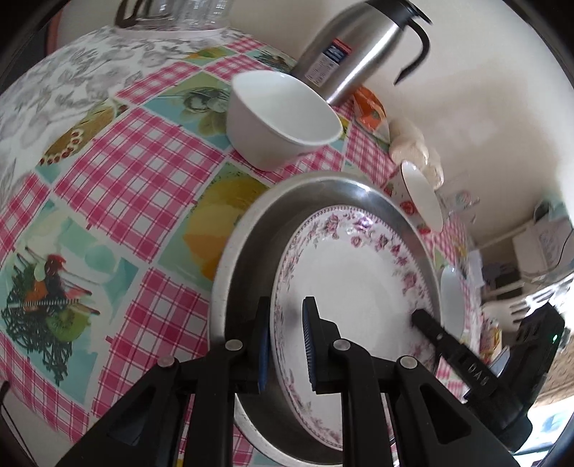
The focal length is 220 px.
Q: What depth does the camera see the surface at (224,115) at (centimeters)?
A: 21.0cm
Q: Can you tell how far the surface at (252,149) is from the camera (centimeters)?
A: 18.4cm
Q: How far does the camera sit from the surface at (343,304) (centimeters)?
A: 16.2cm
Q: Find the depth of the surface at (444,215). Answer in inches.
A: 17.3in
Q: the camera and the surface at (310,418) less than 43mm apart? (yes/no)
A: No
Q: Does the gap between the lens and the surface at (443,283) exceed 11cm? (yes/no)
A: Yes
